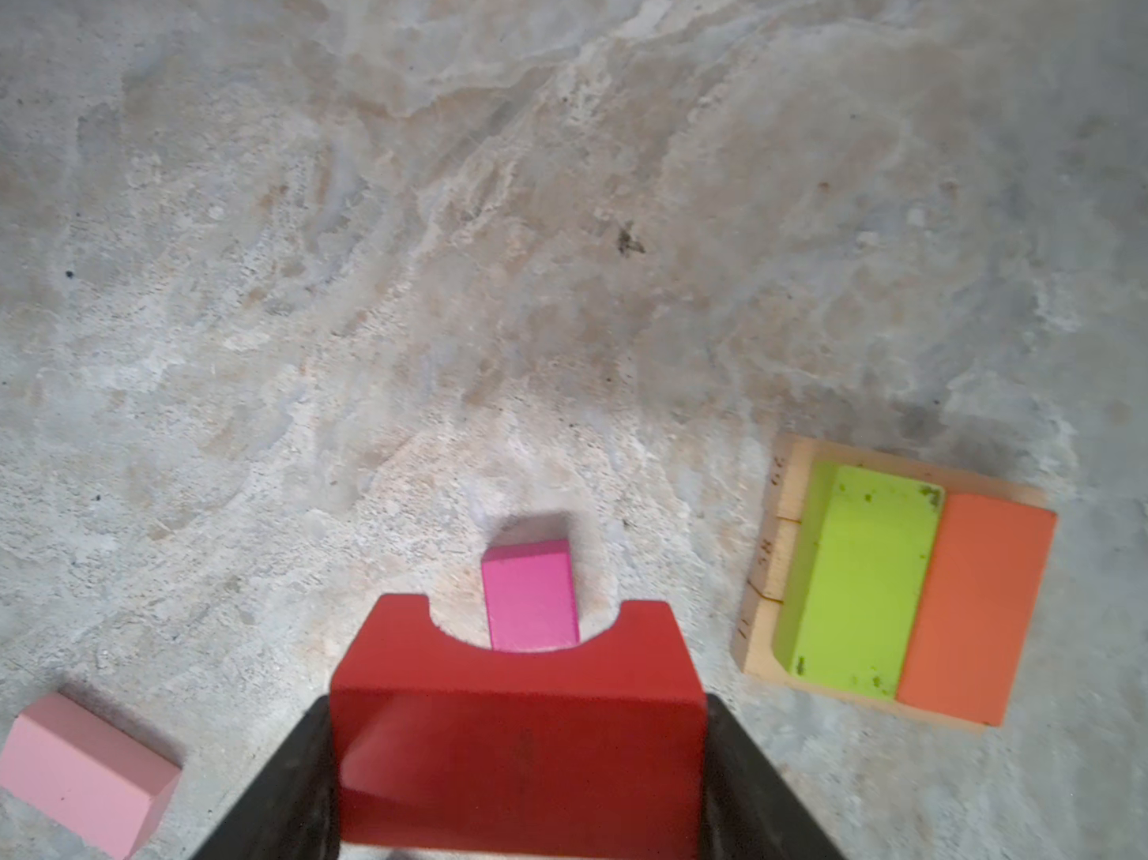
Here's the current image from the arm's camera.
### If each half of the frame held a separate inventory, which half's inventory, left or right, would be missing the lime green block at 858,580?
left

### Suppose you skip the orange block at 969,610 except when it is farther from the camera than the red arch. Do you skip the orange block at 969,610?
no

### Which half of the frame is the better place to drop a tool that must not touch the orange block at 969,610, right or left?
left

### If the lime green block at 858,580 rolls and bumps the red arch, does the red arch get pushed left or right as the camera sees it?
left

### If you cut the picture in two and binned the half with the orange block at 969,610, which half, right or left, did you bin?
right

